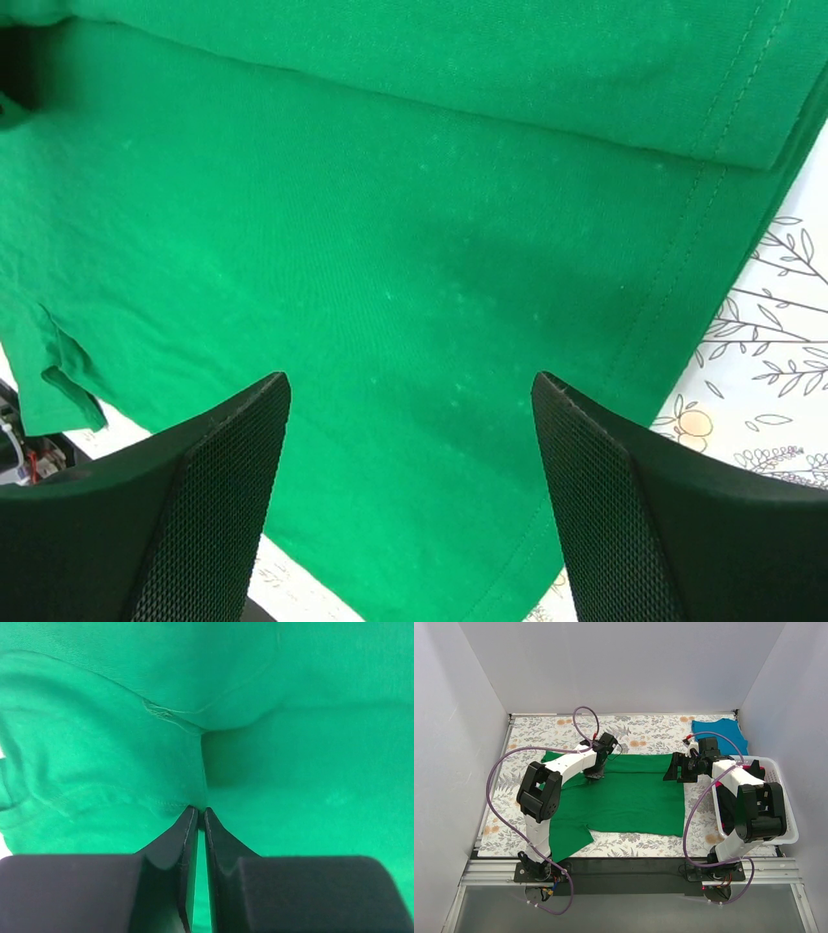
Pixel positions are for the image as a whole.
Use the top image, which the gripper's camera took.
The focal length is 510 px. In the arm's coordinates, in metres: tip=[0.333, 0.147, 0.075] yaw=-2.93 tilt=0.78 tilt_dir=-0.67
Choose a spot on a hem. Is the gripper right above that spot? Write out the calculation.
Hem: at (673, 259)
Where the gripper would land: (496, 325)
Gap right in the picture ≈ 0.059 m
Gap up in the picture ≈ 0.032 m
Picture right, in the arm's axes = (cos(yaw), sin(yaw)) = (cos(-2.93), sin(-2.93)) = (-0.978, -0.210)
Picture up, in the arm's axes = (-sin(yaw), cos(yaw)) = (0.210, -0.978)
Move = gap right × picture right + gap up × picture up = 0.059 × (-0.978, -0.210) + 0.032 × (0.210, -0.978) = (-0.051, -0.044) m
Target = tip + move = (0.333, 0.147) + (-0.051, -0.044) = (0.282, 0.103) m
Length of the move = √((-0.051)² + (-0.044)²) = 0.067 m
Lined up (within 0.02 m)? 0.067 ≥ 0.02, so no
